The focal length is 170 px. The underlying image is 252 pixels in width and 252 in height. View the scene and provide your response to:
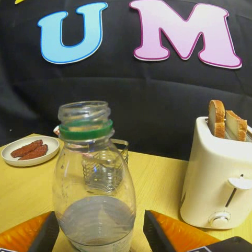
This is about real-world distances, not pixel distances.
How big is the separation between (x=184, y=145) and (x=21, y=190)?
511 millimetres

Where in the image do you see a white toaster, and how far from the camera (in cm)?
(226, 181), 18.4 cm

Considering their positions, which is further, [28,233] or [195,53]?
[195,53]

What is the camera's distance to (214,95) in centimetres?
47.6

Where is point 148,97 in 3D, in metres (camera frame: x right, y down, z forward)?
(0.075, -0.108, 0.547)

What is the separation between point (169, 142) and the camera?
56.3cm

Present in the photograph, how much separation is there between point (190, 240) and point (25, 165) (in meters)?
0.501

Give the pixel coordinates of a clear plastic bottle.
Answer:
(94, 191)

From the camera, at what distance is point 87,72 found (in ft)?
1.947

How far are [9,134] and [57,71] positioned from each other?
56.0 cm

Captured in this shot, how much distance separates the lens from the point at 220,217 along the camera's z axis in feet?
0.633

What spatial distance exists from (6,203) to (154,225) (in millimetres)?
351

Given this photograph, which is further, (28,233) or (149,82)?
(149,82)

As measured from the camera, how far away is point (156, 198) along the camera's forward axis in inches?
11.78

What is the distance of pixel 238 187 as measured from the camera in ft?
0.551

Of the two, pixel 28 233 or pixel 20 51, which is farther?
pixel 20 51

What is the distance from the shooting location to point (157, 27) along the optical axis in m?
0.470

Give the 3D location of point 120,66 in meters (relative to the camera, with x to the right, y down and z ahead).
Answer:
(-0.013, -0.230, 0.548)

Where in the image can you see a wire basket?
(119,153)

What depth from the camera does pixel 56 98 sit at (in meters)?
0.673
